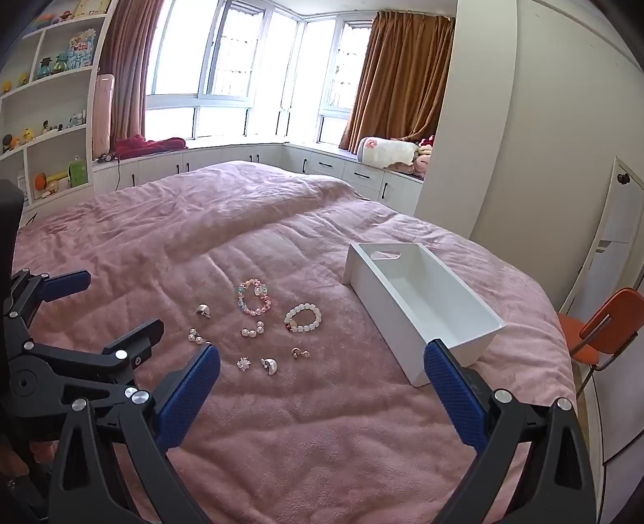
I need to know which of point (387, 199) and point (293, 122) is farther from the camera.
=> point (293, 122)
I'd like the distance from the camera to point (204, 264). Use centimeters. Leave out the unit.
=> 48.5
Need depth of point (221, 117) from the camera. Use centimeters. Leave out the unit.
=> 221.7
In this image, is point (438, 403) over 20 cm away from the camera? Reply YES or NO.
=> YES
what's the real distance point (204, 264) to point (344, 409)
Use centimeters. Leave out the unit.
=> 38.5
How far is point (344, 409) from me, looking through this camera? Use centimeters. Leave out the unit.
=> 30.5
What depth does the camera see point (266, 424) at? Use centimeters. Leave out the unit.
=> 27.4
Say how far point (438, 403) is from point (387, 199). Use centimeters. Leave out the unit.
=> 174.0
